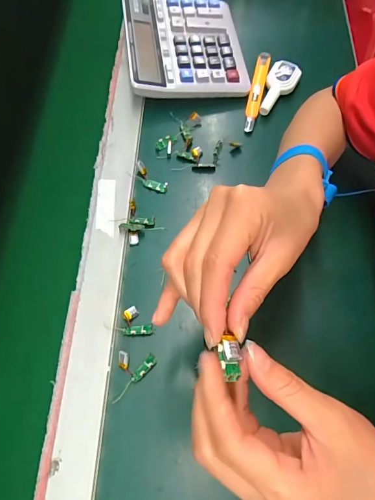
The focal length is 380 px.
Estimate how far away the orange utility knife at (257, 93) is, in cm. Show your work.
Edge pixels: (265, 52), (247, 133)
Actual size across the line of sight ≈ 11.5 cm
Apparent size = √((265 - 247)² + (133 - 52)²) = 83 px
Depth = focal length × actual size / apparent size = 380 × 11.5 / 83 = 52.7 cm
